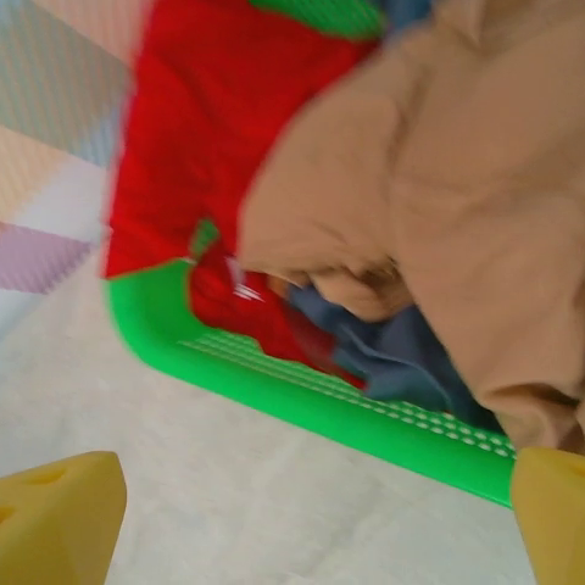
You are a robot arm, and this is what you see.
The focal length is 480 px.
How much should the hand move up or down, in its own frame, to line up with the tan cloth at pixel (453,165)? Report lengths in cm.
Up: 3.3 centimetres.

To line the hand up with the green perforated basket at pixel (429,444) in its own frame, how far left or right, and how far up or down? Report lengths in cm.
Right: 5.2 centimetres, down: 8.1 centimetres.

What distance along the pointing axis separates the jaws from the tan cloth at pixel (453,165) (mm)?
131 millimetres.

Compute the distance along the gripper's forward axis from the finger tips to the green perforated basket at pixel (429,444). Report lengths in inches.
3.7 inches.

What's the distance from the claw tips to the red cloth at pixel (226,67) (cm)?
28.1 centimetres.

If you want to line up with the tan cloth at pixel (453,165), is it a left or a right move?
Right.

